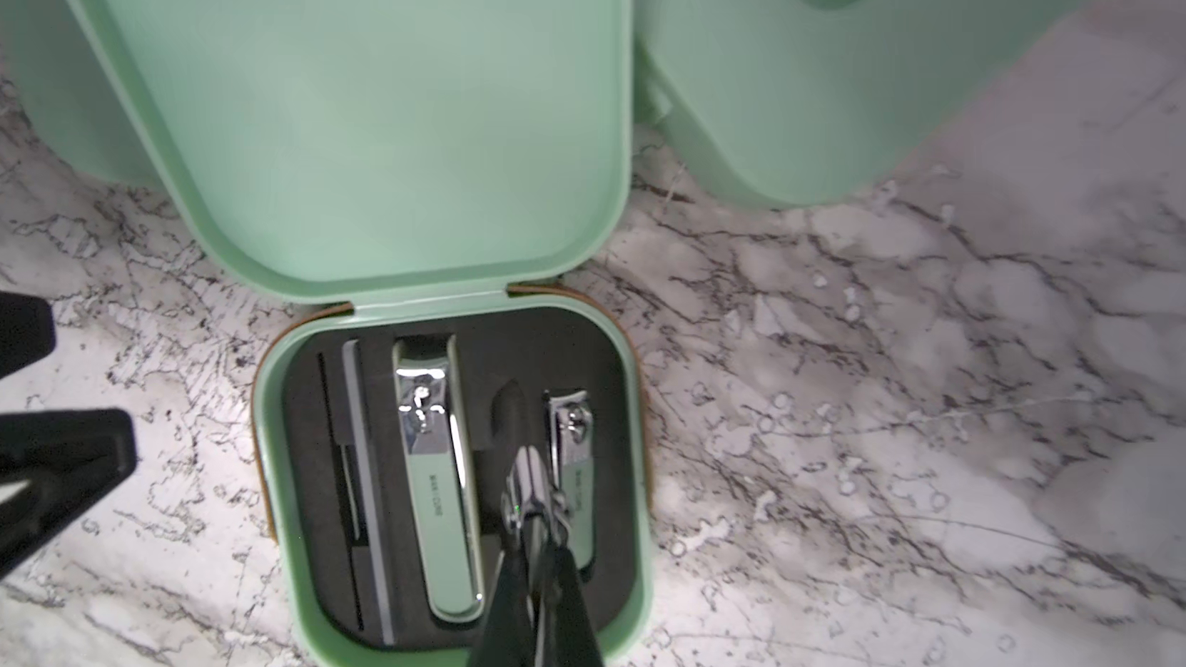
> After mirroring the image top-to-bottom, is the nail file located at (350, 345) on the right or left side?
left
> If you cut the photo in half but wanted to keep the nail file, which half would you throw away, right or left?
right
